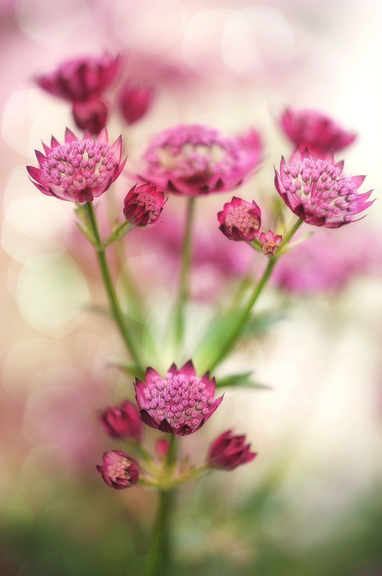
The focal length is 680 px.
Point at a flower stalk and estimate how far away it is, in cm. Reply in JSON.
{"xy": [111, 288], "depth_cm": 18.8}
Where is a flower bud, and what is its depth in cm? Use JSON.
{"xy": [229, 451], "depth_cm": 17.5}
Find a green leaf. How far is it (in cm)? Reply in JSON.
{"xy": [240, 382], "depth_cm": 19.7}
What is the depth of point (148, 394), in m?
0.159
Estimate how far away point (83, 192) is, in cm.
16.4
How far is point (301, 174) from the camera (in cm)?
16.7
